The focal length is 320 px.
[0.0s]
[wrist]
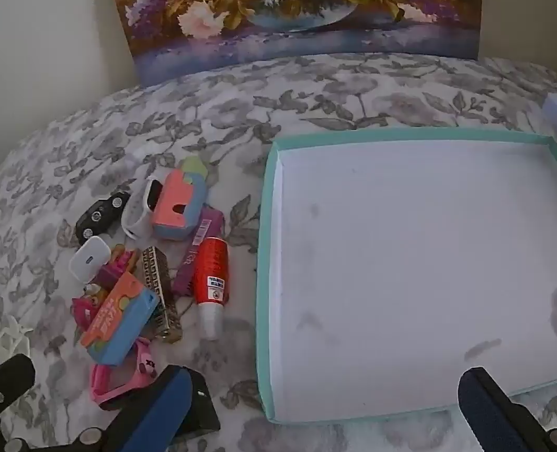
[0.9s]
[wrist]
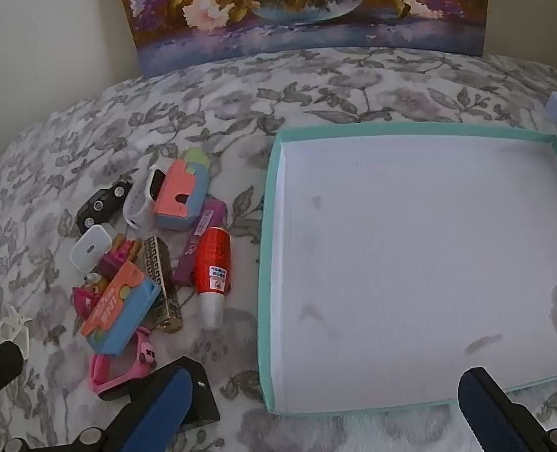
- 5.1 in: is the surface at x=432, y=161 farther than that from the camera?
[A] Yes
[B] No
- A
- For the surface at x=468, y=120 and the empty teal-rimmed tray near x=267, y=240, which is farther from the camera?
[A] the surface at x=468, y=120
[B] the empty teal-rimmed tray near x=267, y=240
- A
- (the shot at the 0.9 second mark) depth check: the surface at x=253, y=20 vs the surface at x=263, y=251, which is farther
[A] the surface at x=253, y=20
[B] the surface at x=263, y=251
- A
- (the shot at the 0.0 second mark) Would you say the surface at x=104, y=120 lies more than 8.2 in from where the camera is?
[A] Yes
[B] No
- A
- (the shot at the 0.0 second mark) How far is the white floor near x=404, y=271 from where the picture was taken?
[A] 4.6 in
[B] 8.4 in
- B
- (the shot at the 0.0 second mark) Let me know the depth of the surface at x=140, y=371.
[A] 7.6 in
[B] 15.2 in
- A
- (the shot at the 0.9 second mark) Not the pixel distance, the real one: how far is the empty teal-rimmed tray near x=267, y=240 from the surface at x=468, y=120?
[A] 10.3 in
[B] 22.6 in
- A
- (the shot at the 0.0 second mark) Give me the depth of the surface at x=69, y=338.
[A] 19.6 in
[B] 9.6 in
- B
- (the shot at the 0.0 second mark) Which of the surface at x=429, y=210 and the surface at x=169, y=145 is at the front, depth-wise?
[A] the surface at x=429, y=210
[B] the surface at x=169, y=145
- A
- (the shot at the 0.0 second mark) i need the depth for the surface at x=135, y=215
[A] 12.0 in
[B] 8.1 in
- A
